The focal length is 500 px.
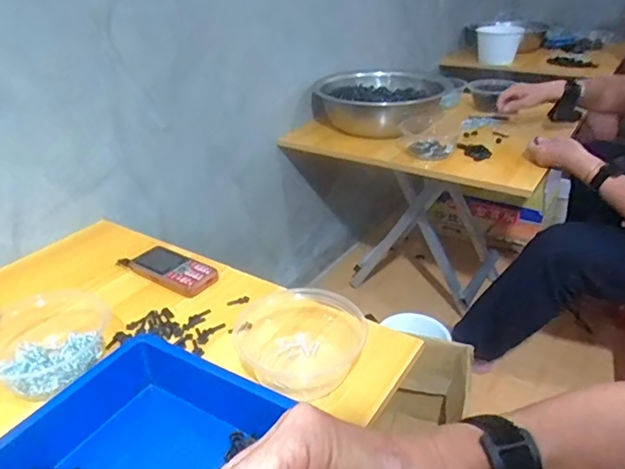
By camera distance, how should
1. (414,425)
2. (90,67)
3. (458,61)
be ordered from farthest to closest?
(458,61)
(414,425)
(90,67)

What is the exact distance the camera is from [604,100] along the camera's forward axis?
112.6cm

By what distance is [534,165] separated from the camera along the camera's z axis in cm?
103.7

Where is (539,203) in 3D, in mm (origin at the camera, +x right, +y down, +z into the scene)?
(718, -97, 1585)

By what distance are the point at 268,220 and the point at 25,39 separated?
719mm

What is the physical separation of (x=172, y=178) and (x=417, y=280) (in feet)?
2.78

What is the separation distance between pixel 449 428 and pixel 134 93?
2.551 ft

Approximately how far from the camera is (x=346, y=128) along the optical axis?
128.2 cm

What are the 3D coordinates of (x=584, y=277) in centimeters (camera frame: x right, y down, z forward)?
(51.0, 8.1, 94.2)

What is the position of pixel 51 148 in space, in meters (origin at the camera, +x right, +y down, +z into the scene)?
(-0.402, -0.132, 0.774)

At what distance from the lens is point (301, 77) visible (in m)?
1.30

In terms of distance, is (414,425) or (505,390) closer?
(414,425)

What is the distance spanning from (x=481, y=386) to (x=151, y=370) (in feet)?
3.06

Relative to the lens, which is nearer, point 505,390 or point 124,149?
point 124,149

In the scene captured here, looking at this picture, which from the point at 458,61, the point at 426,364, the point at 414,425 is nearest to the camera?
the point at 426,364

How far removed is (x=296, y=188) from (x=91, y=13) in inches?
27.59

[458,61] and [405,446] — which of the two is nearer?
[405,446]

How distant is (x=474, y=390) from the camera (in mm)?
1220

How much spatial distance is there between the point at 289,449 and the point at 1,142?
0.67 meters

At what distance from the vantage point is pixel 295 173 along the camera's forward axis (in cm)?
134.5

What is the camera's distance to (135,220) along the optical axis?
3.105ft

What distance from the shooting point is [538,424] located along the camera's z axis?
1.028ft

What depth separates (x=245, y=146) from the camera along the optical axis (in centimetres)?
118.6
